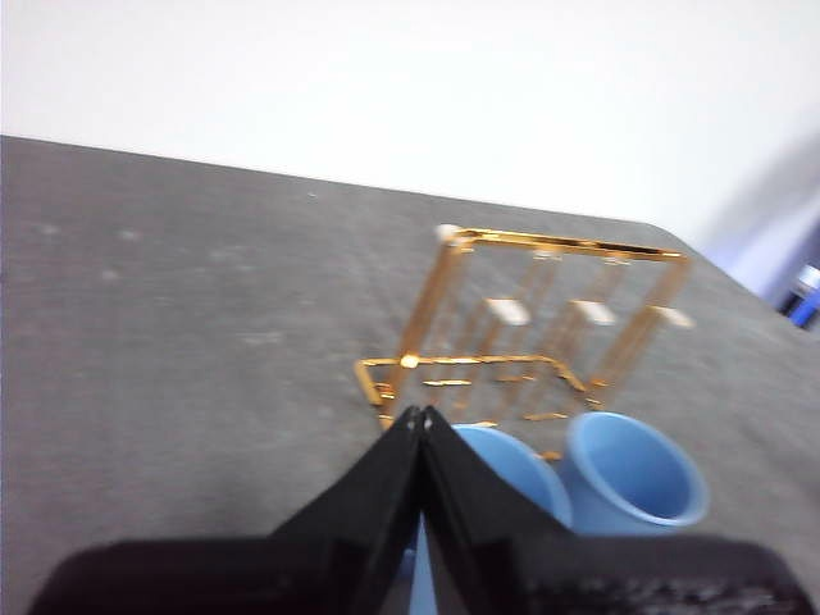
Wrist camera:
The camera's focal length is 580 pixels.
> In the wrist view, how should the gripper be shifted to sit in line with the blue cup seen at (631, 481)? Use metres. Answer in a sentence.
Go 0.142 m right and 0.175 m down.
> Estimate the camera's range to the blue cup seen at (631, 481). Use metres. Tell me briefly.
Looks like 0.393 m.
